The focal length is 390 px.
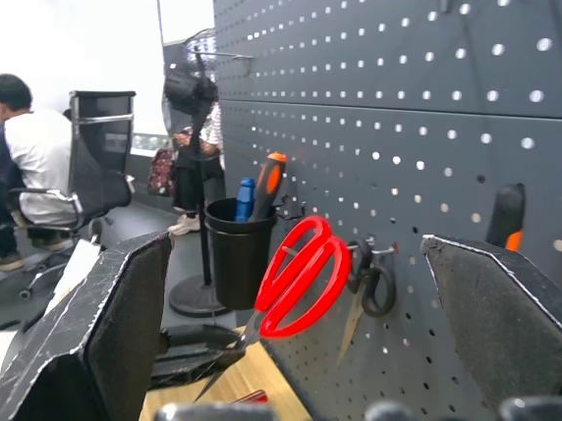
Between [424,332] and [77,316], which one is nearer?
[77,316]

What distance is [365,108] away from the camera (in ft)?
1.036

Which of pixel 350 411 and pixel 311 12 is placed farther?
pixel 350 411

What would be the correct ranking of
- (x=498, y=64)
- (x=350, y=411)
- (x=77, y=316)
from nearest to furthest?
(x=77, y=316)
(x=498, y=64)
(x=350, y=411)

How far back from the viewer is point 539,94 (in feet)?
0.650

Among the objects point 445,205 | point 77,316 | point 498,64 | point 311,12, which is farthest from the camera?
point 311,12

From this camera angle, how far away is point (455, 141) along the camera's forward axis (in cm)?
24.6

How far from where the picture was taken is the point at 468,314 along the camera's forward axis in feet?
0.289

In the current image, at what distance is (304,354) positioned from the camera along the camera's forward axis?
526 mm

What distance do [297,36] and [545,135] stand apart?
26.5 cm

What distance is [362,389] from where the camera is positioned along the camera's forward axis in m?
0.403

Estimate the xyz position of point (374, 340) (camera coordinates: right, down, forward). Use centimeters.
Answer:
(8.8, 12.3, 37.2)

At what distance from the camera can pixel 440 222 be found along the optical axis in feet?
0.880

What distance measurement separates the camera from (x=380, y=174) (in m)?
0.313

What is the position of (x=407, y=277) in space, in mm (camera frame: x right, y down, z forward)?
(101, 53, 315)

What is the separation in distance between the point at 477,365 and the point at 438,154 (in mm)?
199

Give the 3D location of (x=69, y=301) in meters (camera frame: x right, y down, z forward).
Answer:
(-0.038, 0.016, 0.068)

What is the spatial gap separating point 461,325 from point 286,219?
33.9cm

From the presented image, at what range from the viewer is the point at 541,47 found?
0.635ft

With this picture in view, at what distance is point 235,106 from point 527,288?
0.568 metres

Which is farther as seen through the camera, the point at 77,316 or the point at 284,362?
the point at 284,362

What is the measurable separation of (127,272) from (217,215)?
389 mm
